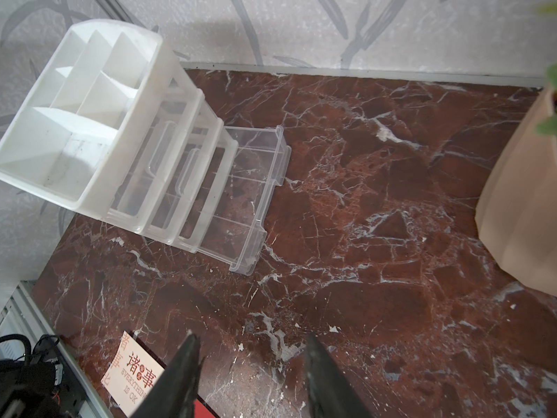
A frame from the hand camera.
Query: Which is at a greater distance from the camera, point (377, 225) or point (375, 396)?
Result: point (377, 225)
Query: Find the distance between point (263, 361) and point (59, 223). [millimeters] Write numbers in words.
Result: six hundred ninety-four millimetres
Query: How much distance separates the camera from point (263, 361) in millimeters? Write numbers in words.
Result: three hundred forty-six millimetres
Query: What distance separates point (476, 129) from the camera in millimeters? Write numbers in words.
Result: three hundred seventy-three millimetres
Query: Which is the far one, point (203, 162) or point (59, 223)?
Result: point (59, 223)
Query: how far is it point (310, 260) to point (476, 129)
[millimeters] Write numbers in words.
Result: two hundred ninety-two millimetres
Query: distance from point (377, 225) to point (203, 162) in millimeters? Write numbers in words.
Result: two hundred ninety-seven millimetres
